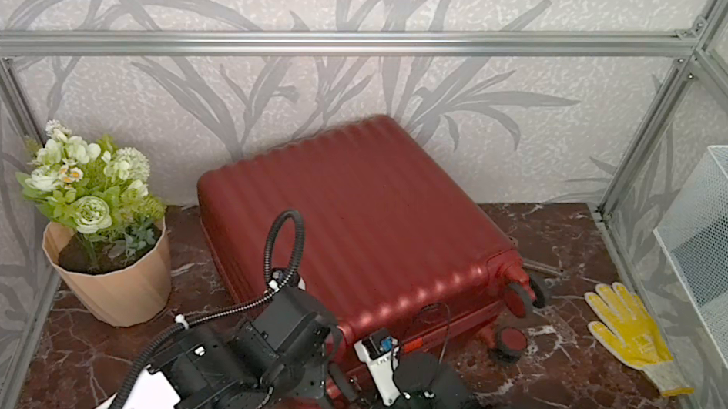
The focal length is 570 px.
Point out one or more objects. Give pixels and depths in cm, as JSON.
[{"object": "beige slotted plastic scoop", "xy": [540, 243], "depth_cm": 117.8}, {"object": "green white artificial flowers", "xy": [114, 215], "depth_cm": 86.2}]
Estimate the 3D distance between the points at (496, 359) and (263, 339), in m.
0.596
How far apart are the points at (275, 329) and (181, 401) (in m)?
0.110
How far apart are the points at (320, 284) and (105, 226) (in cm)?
33.7
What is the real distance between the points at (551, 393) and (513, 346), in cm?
10.4
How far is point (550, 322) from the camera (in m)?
1.052
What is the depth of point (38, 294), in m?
1.149
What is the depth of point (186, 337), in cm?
50.1
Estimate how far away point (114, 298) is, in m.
0.949
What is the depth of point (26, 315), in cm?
111.4
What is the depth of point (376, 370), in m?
0.741
